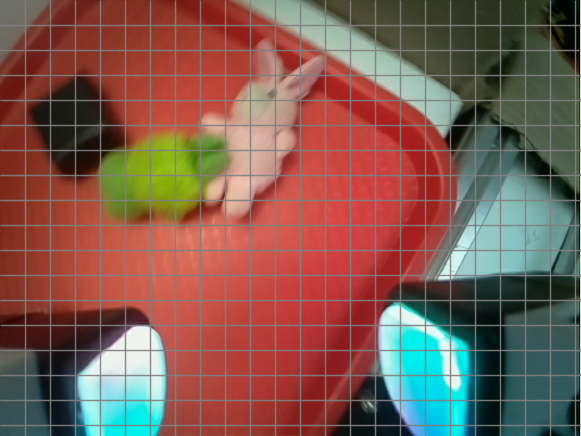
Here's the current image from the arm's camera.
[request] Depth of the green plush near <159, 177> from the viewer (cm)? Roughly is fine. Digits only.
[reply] 14
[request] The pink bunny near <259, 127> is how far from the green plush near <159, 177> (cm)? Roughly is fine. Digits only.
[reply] 6
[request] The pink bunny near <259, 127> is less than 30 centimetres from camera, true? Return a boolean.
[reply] True
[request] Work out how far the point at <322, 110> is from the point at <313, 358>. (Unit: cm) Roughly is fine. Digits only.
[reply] 15
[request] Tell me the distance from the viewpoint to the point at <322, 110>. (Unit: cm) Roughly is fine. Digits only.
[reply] 19
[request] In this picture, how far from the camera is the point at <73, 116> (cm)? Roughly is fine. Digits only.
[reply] 16
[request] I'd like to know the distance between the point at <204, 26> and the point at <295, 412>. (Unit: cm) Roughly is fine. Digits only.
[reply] 25
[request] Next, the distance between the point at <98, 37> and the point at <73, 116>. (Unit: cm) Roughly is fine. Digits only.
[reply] 7
